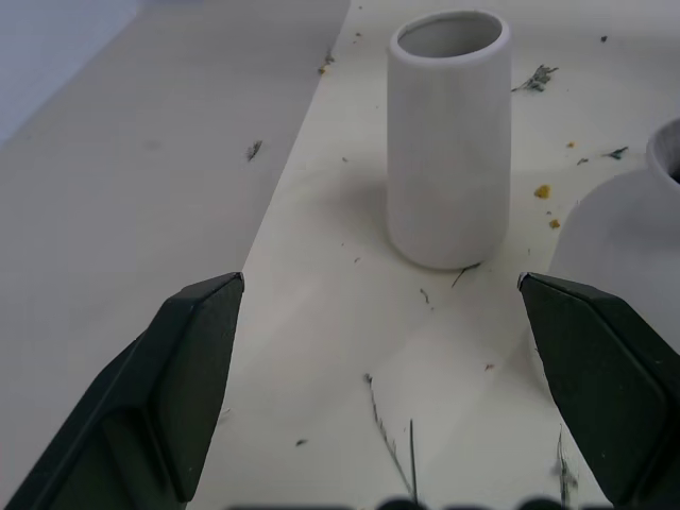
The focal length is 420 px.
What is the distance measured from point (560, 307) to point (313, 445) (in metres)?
0.174

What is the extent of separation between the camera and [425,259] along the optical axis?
26.5 cm

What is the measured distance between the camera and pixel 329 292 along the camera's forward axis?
28.2cm

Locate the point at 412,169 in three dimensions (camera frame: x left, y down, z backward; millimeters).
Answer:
(-39, -47, -221)

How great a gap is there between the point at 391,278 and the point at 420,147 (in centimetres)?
9.9

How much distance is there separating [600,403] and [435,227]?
0.574 feet

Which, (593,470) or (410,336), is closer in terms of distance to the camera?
(593,470)

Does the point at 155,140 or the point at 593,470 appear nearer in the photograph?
the point at 593,470

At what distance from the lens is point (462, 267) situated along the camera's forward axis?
10.41 inches

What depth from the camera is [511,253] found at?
27.2 centimetres

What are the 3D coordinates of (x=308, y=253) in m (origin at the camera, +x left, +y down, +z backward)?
(0.022, -0.004, -0.307)

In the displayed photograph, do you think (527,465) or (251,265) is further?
(251,265)

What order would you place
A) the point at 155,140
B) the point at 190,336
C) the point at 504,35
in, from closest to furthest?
the point at 190,336
the point at 504,35
the point at 155,140

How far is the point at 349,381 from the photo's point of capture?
0.789ft

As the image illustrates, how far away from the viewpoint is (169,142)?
44.0 cm

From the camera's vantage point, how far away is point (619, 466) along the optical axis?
2.69 inches

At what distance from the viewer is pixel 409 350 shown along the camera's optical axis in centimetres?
24.5

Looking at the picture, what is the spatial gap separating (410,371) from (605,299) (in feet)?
0.555

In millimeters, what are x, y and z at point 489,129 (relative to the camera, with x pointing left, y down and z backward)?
(-72, -62, -200)

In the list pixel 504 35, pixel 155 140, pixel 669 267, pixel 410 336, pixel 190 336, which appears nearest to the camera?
pixel 190 336

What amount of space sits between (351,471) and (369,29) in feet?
1.618

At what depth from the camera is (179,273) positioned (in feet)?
1.053

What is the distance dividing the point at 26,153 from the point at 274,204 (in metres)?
0.357
